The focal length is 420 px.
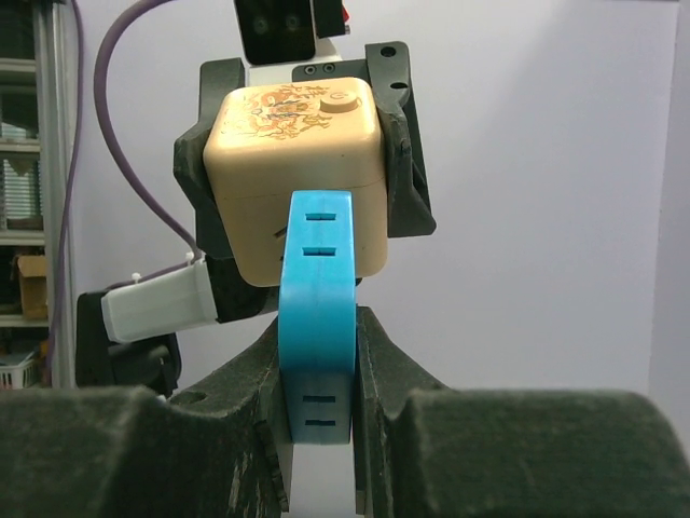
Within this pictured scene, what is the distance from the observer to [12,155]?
2.118 metres

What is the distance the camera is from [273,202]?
130 mm

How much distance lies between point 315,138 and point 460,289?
0.664 m

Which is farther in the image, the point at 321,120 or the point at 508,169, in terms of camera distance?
the point at 508,169

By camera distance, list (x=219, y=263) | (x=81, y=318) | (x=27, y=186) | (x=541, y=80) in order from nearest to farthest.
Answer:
(x=219, y=263) < (x=81, y=318) < (x=541, y=80) < (x=27, y=186)

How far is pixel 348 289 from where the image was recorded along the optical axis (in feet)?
0.325

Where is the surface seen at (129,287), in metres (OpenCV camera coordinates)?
(-0.216, 0.025, 0.414)

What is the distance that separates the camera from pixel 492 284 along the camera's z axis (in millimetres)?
750

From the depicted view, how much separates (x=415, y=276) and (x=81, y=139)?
587mm

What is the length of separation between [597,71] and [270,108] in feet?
2.600

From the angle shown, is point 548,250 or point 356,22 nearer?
point 356,22

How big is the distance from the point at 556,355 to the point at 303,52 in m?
0.739

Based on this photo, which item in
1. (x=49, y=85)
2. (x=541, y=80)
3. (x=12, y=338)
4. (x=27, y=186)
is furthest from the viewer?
(x=27, y=186)

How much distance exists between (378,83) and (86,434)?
179 mm

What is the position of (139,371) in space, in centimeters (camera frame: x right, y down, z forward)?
(-22.5, 11.8, 45.2)

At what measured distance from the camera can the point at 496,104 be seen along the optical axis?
713 mm

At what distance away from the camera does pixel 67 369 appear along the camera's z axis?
2.230 ft

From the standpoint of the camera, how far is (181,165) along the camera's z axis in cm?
11.9

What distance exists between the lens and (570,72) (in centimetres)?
71.7

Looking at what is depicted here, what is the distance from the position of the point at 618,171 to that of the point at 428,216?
2.439 feet

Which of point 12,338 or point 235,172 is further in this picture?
point 12,338

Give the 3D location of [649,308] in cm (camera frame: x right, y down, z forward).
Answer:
(56.4, 8.6, 78.2)

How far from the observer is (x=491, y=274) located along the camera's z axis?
0.747 m
